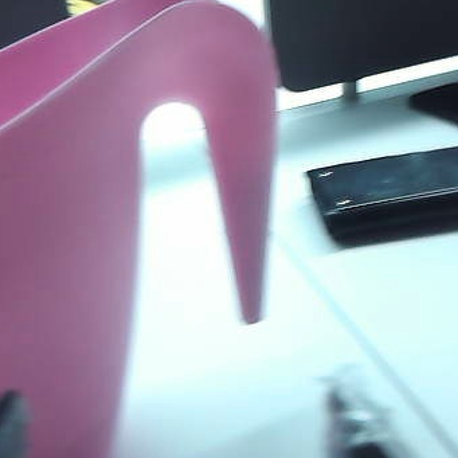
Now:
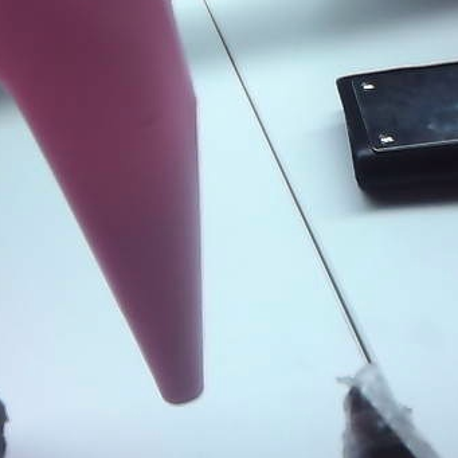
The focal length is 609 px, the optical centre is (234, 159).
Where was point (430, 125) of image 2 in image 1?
[370, 193]
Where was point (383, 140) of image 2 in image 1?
[342, 202]
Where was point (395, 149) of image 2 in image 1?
[351, 207]
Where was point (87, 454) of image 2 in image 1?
[183, 396]
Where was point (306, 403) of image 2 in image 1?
[319, 353]
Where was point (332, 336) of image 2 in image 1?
[328, 318]
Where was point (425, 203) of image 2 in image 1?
[374, 243]
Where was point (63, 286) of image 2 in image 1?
[137, 313]
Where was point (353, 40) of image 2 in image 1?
[308, 153]
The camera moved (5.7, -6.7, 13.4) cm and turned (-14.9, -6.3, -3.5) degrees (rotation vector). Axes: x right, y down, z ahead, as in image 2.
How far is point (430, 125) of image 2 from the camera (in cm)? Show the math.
Same point in image 1: (370, 193)
Lens distortion: small
Without the rotation = (370, 193) rotated by (14.9, 6.3, 3.5) degrees = (448, 42)
Parallax in y = 42 - 125 = -83 px
Pixels from centre = 42 - 159 = -117 px
Depth = (focal length * move down - pixels from centre * move ahead) / parallax = (609 * (-6.7) - (-117) * 13.4) / (-83) = (-4080.3 - (-1567.8)) / (-83) = -2512.5 / (-83) = 30.3 cm
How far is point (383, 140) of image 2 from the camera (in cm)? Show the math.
Same point in image 1: (342, 202)
Lens distortion: small
Without the rotation = (342, 202) rotated by (14.9, 6.3, 3.5) degrees = (417, 50)
Parallax in y = 50 - 140 = -90 px
Pixels from centre = 50 - 159 = -109 px
Depth = (focal length * move down - pixels from centre * move ahead) / parallax = (609 * (-6.7) - (-109) * 13.4) / (-90) = (-4080.3 - (-1460.6)) / (-90) = -2619.7 / (-90) = 29.1 cm
